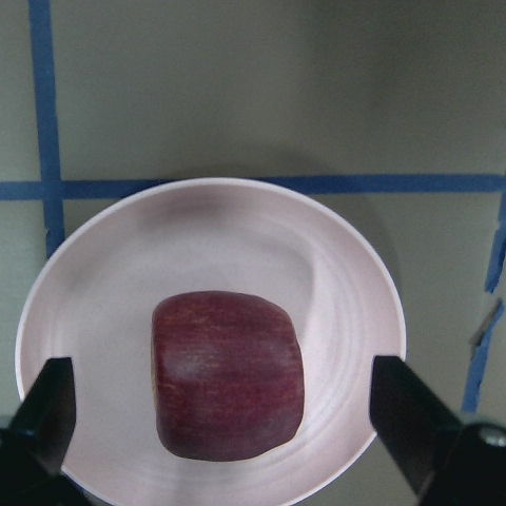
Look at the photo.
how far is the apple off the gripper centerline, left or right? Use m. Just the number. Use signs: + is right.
+0.004
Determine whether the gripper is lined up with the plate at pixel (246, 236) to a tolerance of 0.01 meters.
no
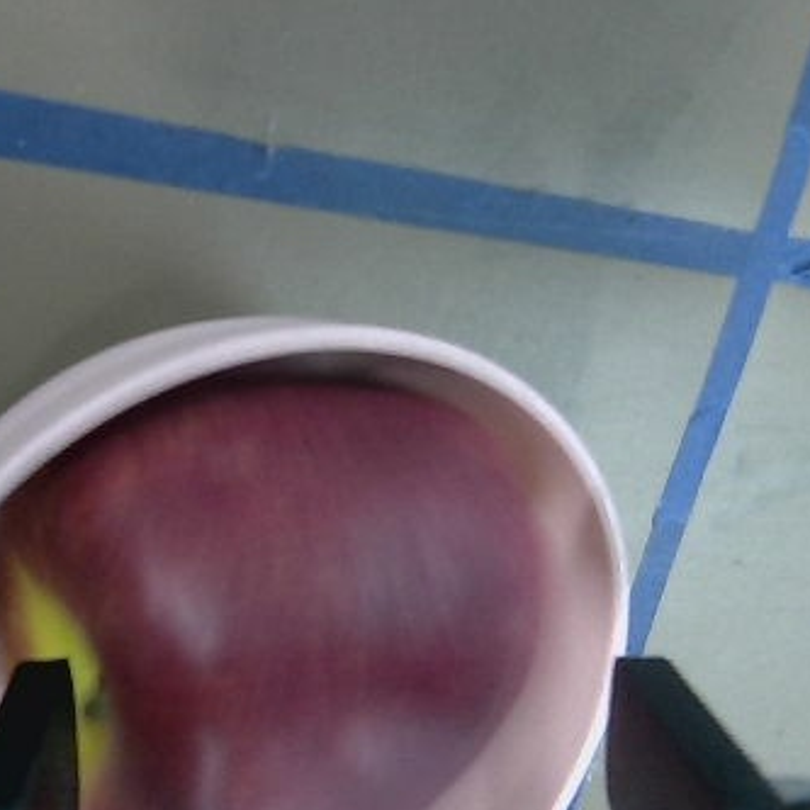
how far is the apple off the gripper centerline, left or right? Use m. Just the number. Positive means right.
-0.009
